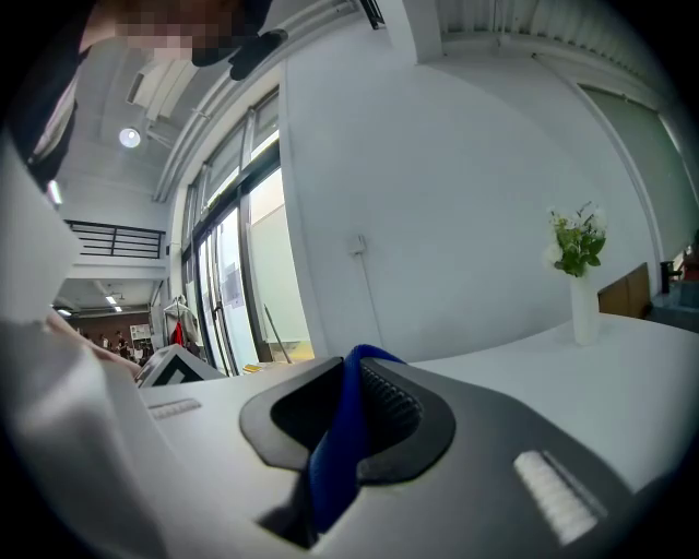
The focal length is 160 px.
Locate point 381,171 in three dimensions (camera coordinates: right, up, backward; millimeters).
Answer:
(136, 484, -684)

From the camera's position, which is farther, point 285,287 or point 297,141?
point 285,287

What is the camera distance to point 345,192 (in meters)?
0.759

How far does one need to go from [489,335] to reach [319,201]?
3.256ft

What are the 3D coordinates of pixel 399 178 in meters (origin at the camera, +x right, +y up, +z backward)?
(0.207, 0.433, -0.653)

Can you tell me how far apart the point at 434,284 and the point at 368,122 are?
90.1 centimetres

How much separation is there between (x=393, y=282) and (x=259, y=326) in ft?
4.575

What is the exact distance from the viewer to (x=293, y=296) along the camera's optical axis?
4.192 feet

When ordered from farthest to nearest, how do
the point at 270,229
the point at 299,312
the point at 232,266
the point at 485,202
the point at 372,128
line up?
the point at 232,266 > the point at 270,229 > the point at 299,312 > the point at 372,128 > the point at 485,202

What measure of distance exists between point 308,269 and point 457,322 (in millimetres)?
720

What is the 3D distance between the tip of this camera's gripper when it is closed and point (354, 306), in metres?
0.640

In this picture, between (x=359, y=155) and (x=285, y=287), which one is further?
(x=285, y=287)

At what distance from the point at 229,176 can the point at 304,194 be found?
2.162 meters

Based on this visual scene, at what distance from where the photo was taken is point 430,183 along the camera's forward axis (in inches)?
23.60

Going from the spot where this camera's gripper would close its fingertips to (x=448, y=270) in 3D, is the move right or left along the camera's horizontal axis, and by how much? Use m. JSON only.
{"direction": "right", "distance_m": 0.376}

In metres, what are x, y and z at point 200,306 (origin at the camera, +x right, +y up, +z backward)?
(-2.409, -0.472, -2.056)

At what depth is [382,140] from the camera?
26.60 inches

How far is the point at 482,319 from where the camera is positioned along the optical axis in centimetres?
52.6

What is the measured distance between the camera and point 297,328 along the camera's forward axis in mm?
1256

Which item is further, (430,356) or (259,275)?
(259,275)

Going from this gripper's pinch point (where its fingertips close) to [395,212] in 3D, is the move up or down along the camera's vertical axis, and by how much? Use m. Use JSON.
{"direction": "up", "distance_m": 0.326}

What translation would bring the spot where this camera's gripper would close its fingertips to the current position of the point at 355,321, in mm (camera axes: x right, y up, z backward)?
(22, -153, -633)

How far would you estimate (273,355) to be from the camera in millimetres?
1417

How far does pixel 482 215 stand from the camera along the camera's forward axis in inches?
20.57

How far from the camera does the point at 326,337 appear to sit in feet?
2.614

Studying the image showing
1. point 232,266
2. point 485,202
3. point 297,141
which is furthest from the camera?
point 232,266

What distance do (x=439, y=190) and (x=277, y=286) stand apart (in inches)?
52.52
